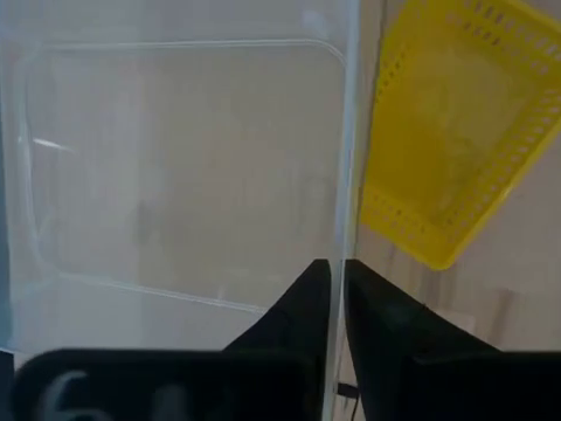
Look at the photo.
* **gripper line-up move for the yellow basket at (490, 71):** 11.7 cm right / 5.9 cm up.
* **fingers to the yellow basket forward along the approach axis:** 18.5 cm.
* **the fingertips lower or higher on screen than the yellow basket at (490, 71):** Lower.
